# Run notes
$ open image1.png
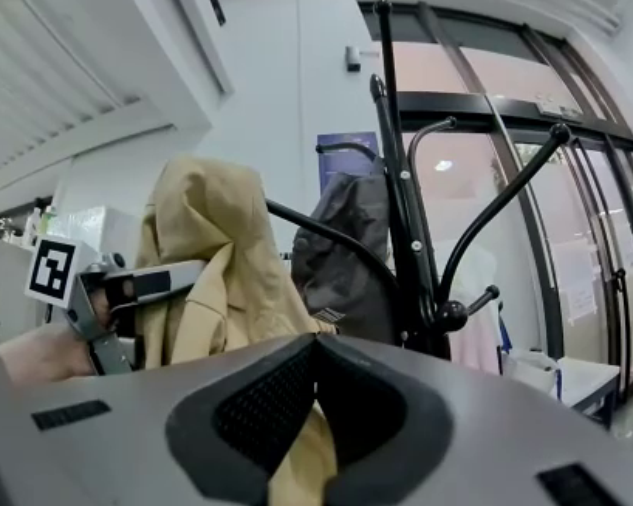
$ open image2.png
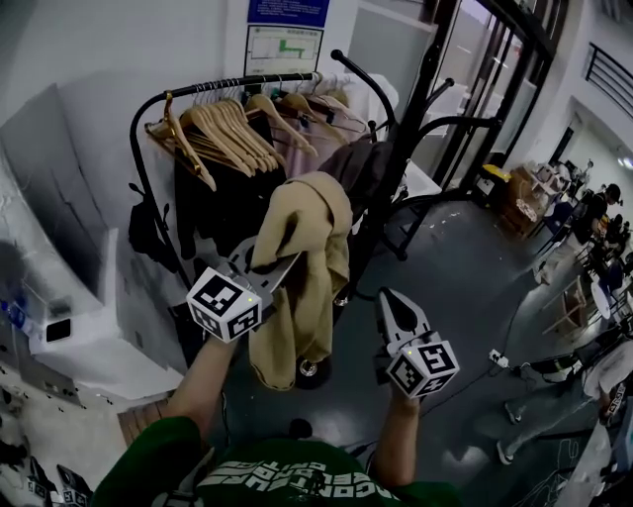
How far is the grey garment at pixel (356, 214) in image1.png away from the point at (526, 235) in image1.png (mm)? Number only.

1720

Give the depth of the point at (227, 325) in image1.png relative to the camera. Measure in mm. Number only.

191

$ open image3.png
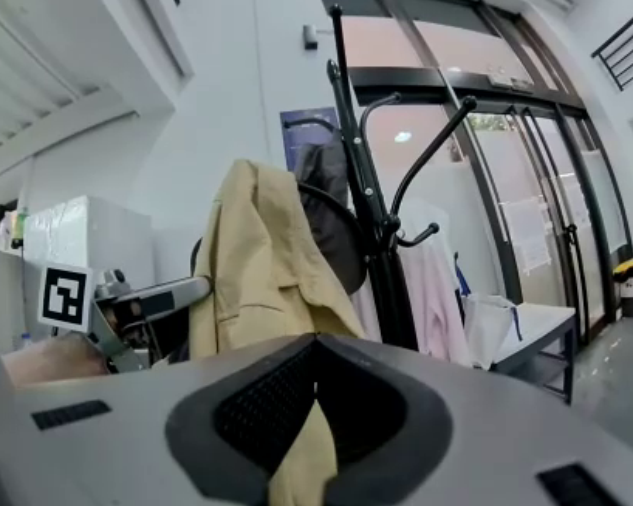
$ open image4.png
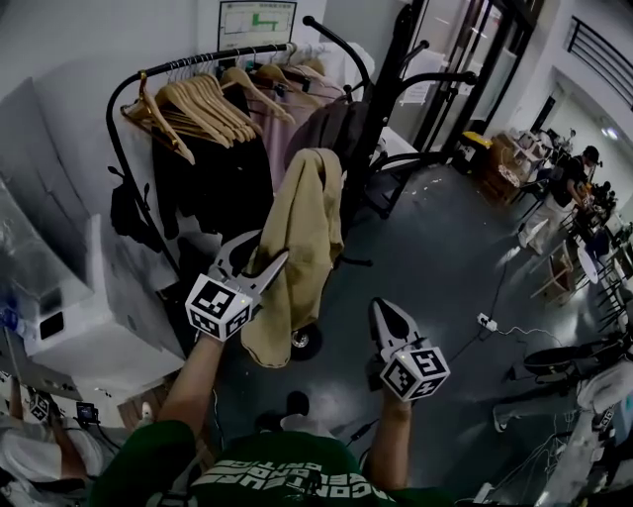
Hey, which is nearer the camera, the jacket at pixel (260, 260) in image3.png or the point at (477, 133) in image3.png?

jacket at pixel (260, 260) in image3.png

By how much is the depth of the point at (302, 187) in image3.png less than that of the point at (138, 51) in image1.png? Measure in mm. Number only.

283

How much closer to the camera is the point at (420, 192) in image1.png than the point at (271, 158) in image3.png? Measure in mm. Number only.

792

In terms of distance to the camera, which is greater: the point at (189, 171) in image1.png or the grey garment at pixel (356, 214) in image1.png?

grey garment at pixel (356, 214) in image1.png

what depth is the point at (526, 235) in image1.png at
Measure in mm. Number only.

1292

